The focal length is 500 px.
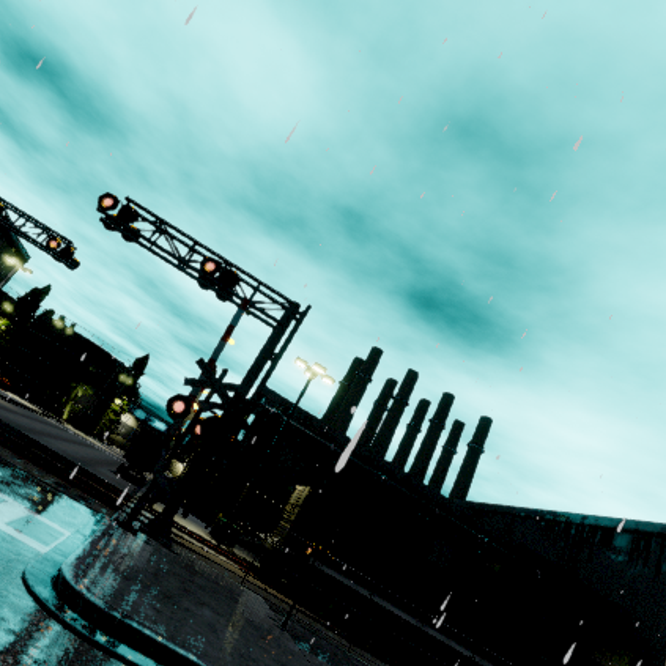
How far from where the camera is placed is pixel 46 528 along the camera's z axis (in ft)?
34.4

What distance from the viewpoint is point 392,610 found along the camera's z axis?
23070mm

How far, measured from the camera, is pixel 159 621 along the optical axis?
787 centimetres

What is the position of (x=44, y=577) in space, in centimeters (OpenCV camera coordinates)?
(-416, 346, 744)

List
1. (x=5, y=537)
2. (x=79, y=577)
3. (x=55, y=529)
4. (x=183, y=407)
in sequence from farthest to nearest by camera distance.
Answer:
(x=183, y=407)
(x=55, y=529)
(x=5, y=537)
(x=79, y=577)

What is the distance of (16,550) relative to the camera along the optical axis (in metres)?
8.09

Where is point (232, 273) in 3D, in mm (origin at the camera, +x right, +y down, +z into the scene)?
(-3624, -2189, 17608)

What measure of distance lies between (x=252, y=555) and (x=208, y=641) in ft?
91.0

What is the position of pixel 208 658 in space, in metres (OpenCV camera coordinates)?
(-1.79, 4.57, 7.53)

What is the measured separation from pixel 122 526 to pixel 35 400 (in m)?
73.7

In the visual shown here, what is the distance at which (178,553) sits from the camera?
1554cm

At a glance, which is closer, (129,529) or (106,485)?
(129,529)

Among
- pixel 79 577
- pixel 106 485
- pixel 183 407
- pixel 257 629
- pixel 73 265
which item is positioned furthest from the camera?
pixel 73 265

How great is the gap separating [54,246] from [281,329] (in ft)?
47.7

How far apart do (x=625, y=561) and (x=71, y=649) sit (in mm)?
46508

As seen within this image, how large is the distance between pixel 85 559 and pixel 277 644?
4859 millimetres

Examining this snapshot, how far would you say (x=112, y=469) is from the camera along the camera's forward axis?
129 feet

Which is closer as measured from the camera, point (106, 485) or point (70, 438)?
point (106, 485)

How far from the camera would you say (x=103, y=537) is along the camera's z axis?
36.5 feet

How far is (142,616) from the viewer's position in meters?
7.59

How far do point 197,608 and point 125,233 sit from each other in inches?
506

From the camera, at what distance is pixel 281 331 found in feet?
60.1

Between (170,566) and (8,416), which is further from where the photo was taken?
(8,416)
